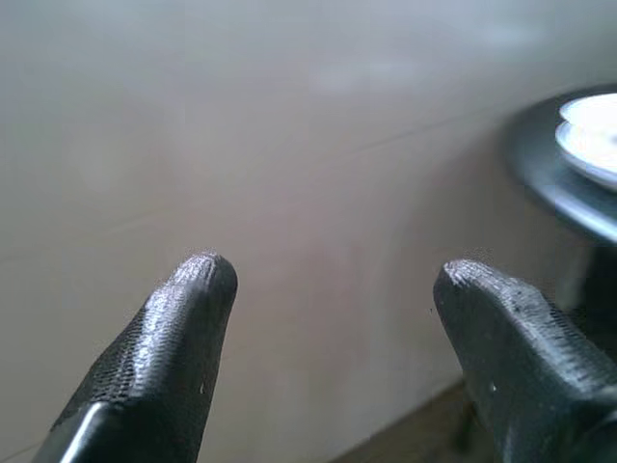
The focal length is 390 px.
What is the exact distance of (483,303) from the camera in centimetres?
8.1

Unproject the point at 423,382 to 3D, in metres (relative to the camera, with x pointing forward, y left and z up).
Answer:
(0.908, -0.264, -0.356)

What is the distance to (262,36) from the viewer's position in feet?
1.301

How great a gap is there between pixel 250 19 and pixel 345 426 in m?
0.794

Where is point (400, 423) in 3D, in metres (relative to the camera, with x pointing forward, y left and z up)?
(0.901, -0.209, -0.449)

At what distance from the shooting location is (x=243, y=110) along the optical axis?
0.421m

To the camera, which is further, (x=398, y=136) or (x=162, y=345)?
(x=398, y=136)

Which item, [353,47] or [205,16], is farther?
[353,47]

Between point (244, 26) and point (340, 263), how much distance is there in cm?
35.0

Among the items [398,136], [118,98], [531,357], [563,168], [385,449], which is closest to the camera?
[531,357]

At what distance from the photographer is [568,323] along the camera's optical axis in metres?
0.067

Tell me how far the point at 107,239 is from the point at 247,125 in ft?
0.632

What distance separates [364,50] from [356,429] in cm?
77.3

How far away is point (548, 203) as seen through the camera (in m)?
0.431

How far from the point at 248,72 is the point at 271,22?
5.4 cm

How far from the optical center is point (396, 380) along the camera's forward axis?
851 millimetres

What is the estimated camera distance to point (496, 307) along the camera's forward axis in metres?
0.076

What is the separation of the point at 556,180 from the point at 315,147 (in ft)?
0.896

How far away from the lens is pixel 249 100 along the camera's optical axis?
41.9 centimetres

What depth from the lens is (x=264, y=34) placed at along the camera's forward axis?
397mm

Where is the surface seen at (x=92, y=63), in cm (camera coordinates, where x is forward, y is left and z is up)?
(34.0, 18.9, 14.4)

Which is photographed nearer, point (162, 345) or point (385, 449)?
point (162, 345)

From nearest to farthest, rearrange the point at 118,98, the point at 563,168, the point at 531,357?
the point at 531,357
the point at 118,98
the point at 563,168
